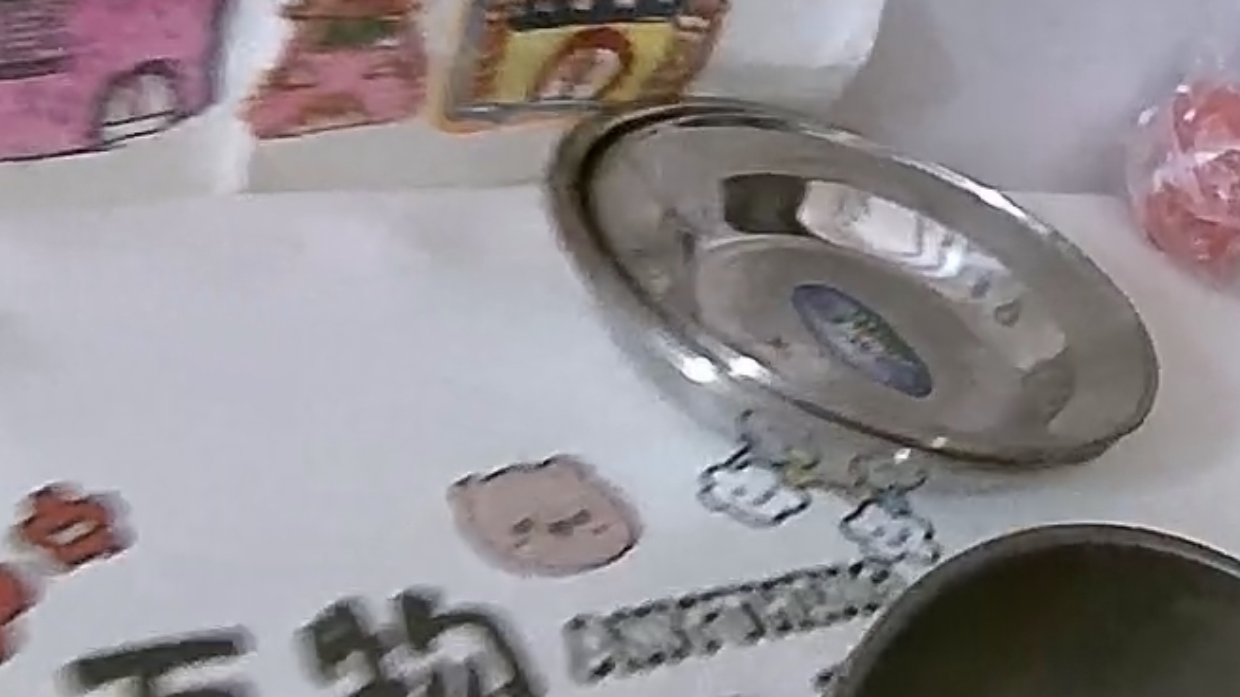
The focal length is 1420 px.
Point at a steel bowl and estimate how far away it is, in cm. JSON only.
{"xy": [826, 298], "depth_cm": 39.3}
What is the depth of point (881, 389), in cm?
37.0
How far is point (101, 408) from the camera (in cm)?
26.8
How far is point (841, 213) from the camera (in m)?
0.412
